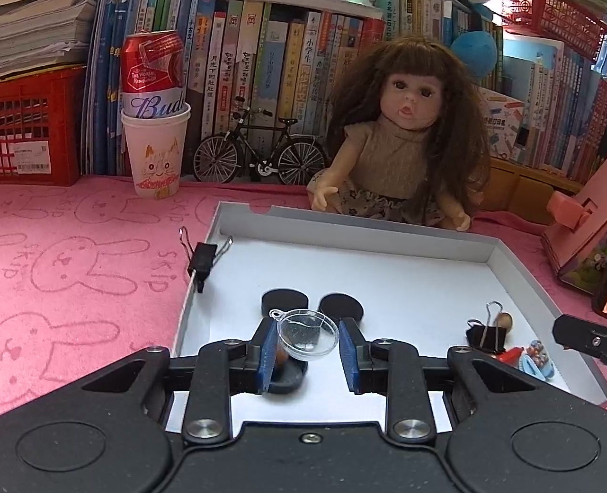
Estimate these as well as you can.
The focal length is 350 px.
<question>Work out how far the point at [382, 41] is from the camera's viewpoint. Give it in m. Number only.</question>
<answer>0.325</answer>
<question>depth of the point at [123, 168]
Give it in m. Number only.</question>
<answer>0.409</answer>
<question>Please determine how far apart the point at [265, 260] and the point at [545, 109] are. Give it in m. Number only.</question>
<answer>0.510</answer>
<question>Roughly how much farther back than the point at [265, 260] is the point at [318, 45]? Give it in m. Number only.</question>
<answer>0.090</answer>
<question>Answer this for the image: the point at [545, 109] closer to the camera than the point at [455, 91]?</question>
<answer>nope</answer>
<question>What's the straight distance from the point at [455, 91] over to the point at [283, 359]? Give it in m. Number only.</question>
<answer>0.310</answer>
